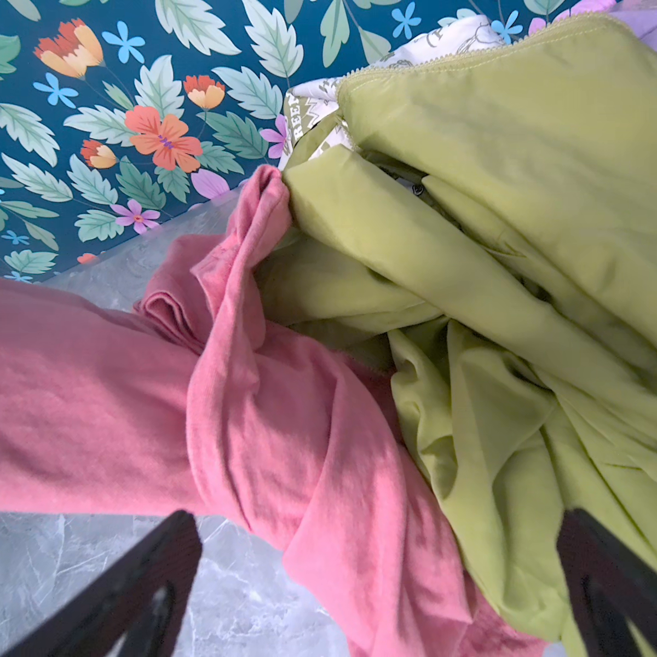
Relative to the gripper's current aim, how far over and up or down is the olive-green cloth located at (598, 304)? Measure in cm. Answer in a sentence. The end effector points straight at the olive-green cloth located at (598, 304) after shifting 10.3 centimeters right and 1.7 centimeters up.
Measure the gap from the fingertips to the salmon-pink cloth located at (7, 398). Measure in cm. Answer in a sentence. The distance from the fingertips to the salmon-pink cloth located at (7, 398) is 14.8 centimeters.
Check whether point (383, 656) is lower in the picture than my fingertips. Yes.
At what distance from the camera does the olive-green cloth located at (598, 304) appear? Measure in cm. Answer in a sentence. The z-distance from the camera to the olive-green cloth located at (598, 304) is 16.7 centimeters.
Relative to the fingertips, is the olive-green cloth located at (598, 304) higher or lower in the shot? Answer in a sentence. The olive-green cloth located at (598, 304) is higher in the shot.
